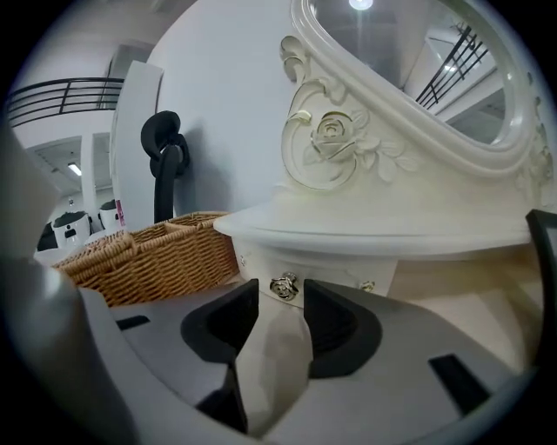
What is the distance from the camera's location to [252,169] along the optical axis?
292 mm

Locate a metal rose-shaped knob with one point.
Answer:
(285,286)

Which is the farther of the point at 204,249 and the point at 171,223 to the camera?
the point at 171,223

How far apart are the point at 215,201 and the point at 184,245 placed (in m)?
0.297

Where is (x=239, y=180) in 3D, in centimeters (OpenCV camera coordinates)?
(-10.1, -9.7, 31.9)

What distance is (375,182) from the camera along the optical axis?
0.159 metres

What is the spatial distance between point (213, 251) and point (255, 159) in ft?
0.718

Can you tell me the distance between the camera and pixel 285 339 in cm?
10.0

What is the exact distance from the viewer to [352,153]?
15.9cm

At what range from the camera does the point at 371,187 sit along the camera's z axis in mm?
163

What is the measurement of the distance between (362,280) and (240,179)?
12.52 inches

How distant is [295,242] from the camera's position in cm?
10.0

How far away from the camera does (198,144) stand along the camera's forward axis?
36.4 cm

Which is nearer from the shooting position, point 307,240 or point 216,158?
point 307,240

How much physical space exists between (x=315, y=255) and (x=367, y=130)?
18.2cm

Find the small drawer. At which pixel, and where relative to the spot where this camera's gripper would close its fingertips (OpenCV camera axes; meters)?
[324, 268], offset (0.049, -0.005, 0.009)

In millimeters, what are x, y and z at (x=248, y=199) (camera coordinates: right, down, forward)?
(-78, -47, 322)

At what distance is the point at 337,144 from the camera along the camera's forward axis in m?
0.158

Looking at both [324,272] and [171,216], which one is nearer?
[324,272]
